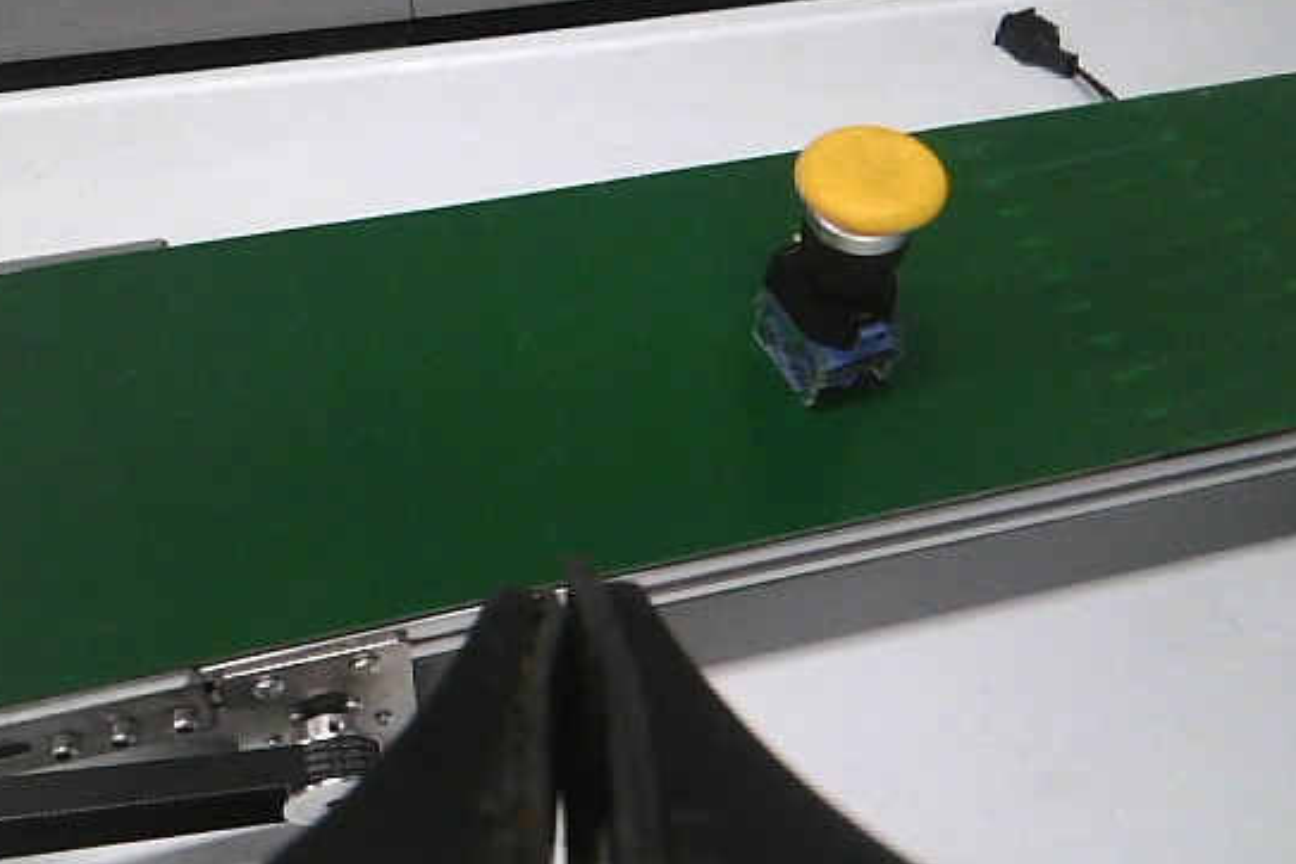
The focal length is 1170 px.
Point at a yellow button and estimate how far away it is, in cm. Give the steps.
Position in the image: (872, 182)
Edges: (795, 181), (948, 181)
Apparent span = 948 - 795 = 153 px
Actual span ≈ 3.7 cm
Distance = focal length × actual span / apparent span = 1170 × 3.7 / 153 = 28.3 cm
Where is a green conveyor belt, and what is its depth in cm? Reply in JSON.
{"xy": [204, 452], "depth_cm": 33.5}
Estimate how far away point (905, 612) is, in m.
0.378
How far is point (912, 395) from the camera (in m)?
0.351
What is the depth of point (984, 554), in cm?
36.2
